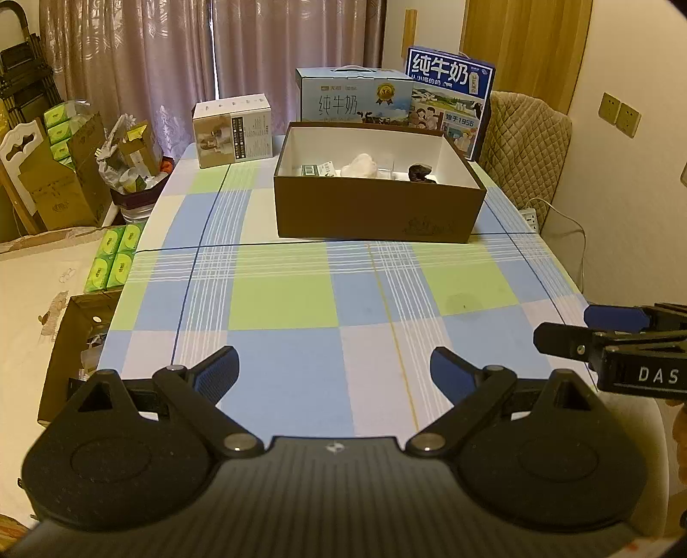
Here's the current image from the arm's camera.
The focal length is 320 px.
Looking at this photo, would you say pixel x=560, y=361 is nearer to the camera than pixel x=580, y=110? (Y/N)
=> Y
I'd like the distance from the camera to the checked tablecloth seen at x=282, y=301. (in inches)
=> 17.6 inches
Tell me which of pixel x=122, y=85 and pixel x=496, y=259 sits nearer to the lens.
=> Pixel x=496, y=259
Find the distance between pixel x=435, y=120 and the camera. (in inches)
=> 30.1 inches
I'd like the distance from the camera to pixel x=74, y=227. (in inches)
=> 36.7 inches
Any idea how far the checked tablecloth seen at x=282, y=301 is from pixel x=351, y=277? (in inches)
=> 4.3 inches
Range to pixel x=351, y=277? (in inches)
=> 19.2 inches
